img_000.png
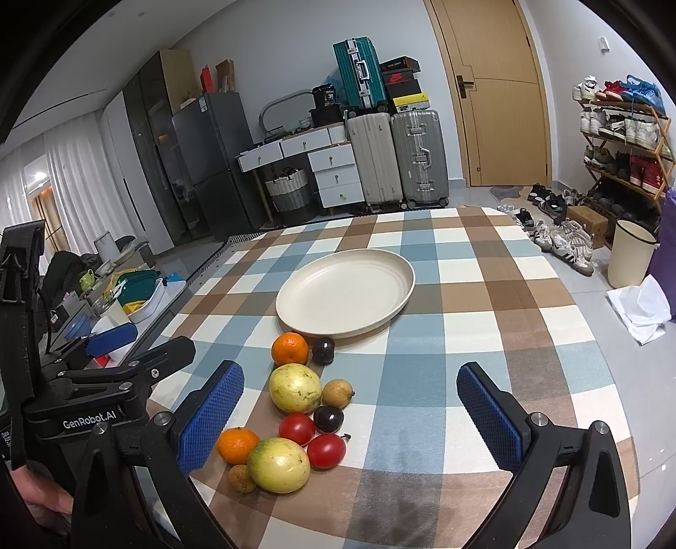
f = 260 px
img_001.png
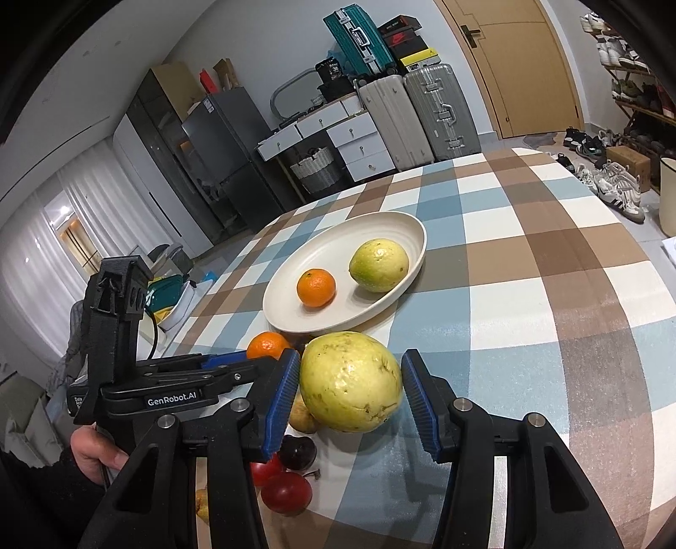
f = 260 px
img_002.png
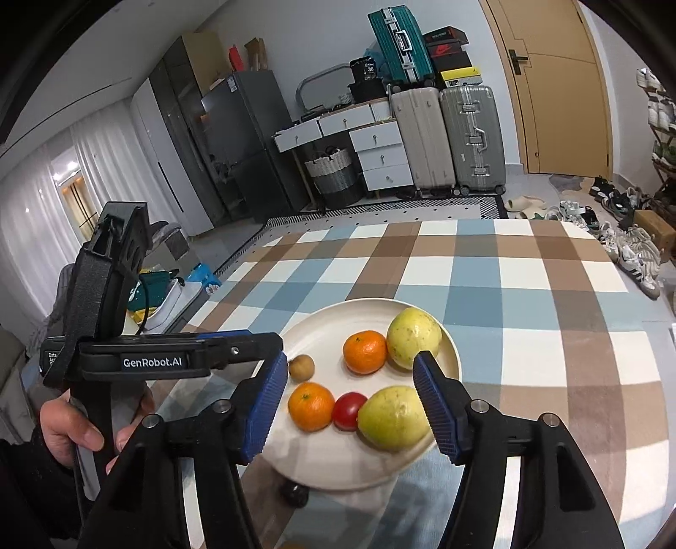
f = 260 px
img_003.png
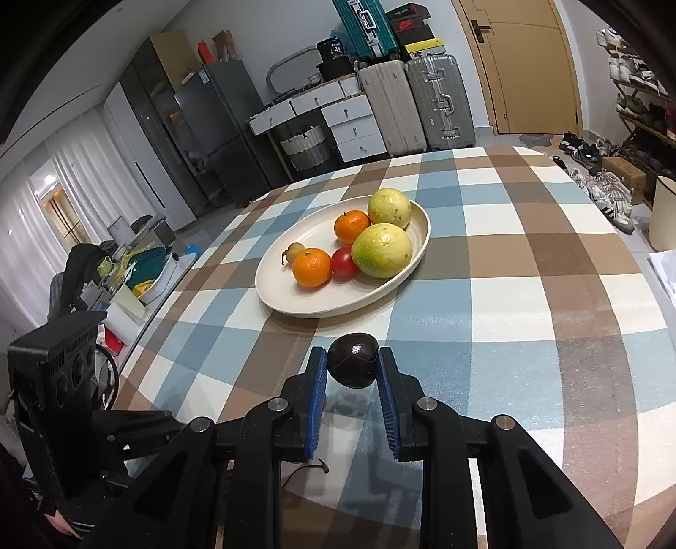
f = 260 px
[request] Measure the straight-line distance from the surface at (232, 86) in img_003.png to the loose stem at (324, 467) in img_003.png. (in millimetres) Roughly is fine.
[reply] Approx. 2502 mm
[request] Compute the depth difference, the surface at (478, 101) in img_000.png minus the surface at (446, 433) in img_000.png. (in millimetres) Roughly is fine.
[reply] Approx. 1366 mm
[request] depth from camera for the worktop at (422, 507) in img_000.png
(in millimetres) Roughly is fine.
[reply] Approx. 140 mm
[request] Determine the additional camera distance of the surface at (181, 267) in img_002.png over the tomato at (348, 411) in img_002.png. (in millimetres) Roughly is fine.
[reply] Approx. 1337 mm
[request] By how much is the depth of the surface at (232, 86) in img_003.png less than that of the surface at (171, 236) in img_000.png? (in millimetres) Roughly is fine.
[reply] 1047 mm
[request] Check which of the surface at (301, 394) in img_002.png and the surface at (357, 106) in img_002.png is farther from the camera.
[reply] The surface at (357, 106) in img_002.png
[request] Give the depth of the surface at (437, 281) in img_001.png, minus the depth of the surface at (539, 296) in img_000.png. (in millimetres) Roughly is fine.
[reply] -53 mm
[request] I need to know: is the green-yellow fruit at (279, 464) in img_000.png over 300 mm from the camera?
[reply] No
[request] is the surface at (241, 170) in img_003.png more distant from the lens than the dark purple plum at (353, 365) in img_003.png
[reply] Yes
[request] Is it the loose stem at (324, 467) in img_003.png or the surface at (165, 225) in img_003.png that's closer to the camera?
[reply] The loose stem at (324, 467) in img_003.png
